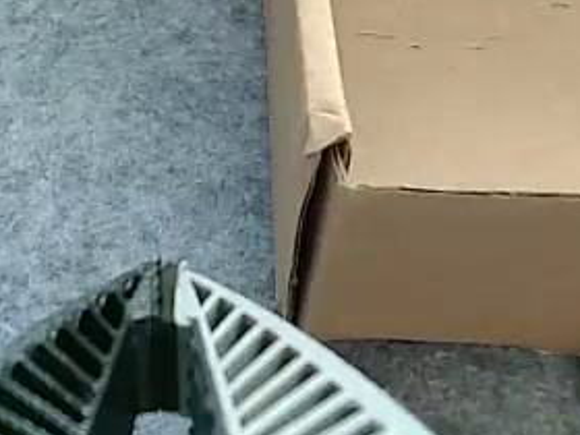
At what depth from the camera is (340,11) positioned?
24.6 cm

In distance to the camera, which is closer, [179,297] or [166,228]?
[179,297]

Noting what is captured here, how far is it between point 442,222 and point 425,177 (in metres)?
0.067

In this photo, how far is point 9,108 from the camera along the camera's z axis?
22.3 cm

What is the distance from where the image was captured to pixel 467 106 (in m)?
0.233

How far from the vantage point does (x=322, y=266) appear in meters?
0.166

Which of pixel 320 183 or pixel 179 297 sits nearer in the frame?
pixel 179 297

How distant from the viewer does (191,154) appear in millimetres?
219

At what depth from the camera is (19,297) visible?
196mm

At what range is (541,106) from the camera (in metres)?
0.234

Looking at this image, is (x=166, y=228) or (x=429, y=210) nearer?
(x=429, y=210)

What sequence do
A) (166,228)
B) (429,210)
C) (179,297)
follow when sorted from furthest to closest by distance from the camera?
1. (166,228)
2. (429,210)
3. (179,297)

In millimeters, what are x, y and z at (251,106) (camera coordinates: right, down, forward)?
(-9, -27, 228)

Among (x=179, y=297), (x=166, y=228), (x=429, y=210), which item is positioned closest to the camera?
(x=179, y=297)

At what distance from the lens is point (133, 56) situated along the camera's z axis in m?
0.234

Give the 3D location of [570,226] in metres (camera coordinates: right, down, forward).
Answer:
(0.045, 0.001, 0.156)

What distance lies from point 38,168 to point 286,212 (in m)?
0.068

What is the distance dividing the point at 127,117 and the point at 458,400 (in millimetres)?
99

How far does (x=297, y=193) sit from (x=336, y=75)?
2.5cm

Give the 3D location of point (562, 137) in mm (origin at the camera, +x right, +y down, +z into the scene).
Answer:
(65, -19, 230)

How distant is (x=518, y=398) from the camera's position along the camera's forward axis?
0.193 m

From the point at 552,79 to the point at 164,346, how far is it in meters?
0.150

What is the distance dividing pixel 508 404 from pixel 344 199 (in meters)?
0.068
